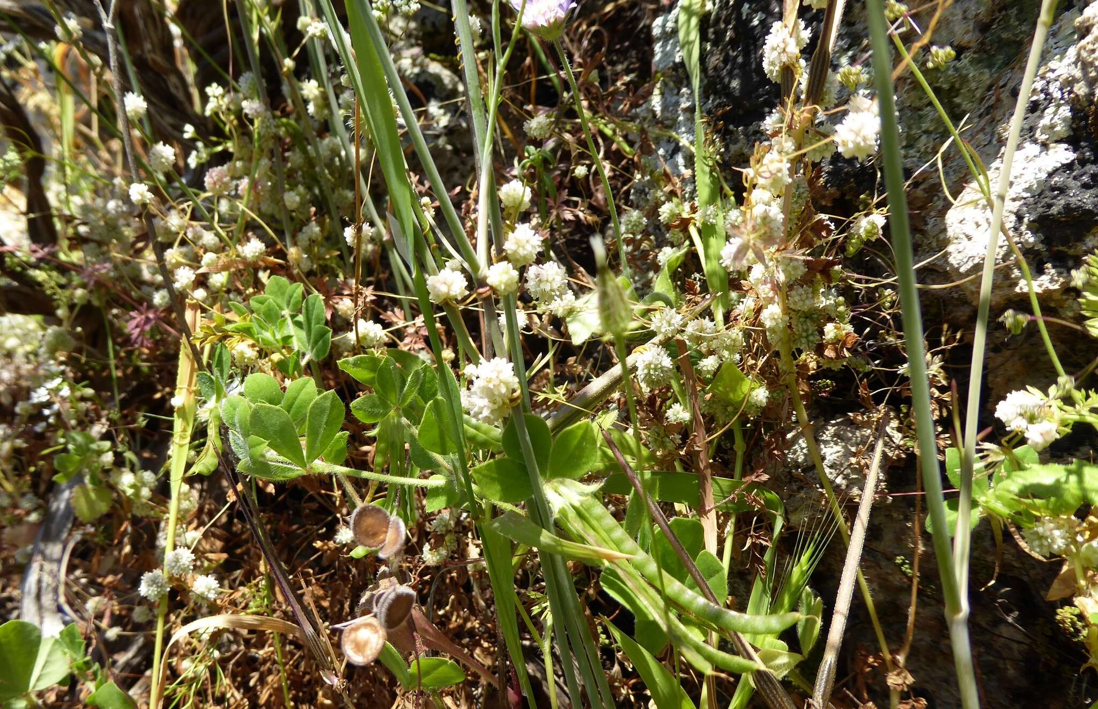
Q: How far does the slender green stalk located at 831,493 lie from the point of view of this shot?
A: ~17.0 cm.
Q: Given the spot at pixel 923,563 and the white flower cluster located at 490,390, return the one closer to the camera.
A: The white flower cluster located at 490,390.
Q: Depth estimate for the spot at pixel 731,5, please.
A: ~20.9 cm.
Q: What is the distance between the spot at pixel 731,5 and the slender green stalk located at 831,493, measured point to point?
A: ~12.5 cm.
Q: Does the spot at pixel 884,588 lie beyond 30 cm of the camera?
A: No.
